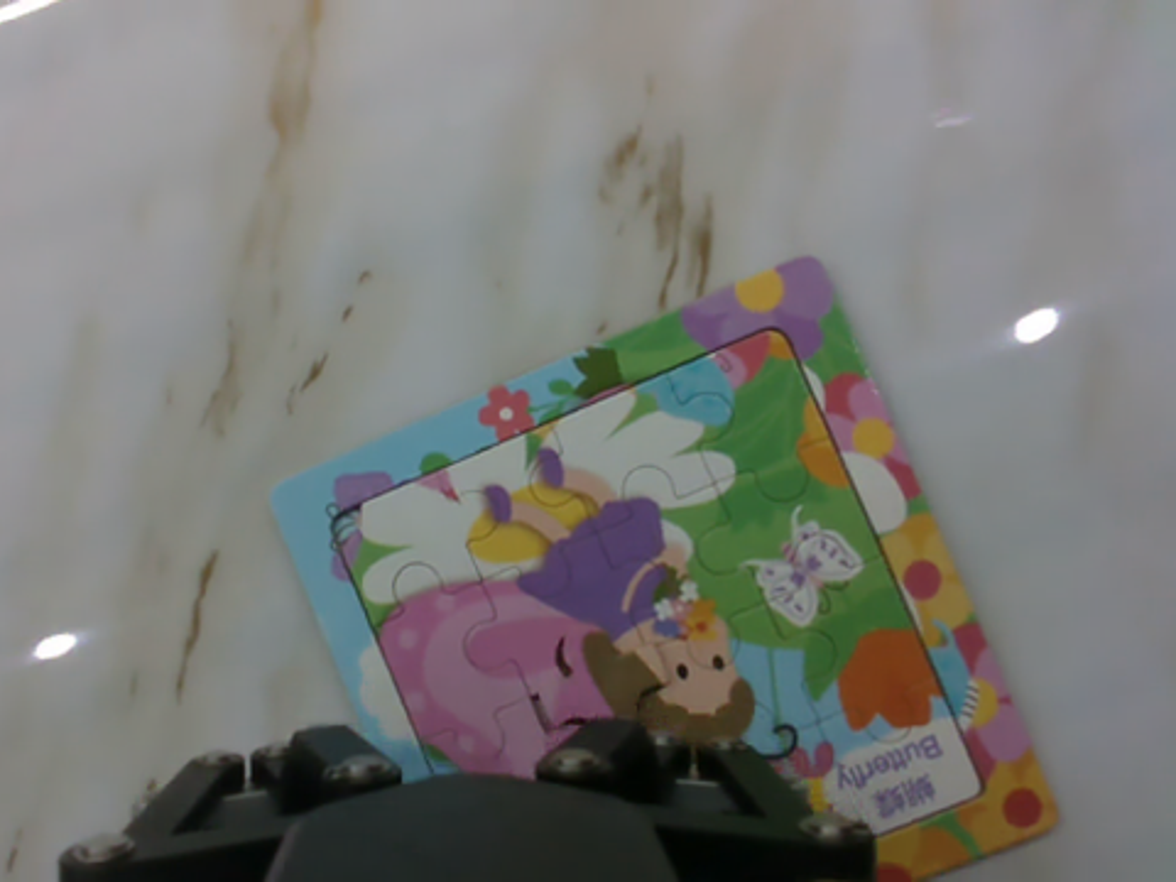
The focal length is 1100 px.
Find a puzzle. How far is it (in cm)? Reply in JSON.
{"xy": [635, 547], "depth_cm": 27.1}
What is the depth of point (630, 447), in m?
0.271
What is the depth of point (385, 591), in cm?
27.6
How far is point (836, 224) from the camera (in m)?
0.271
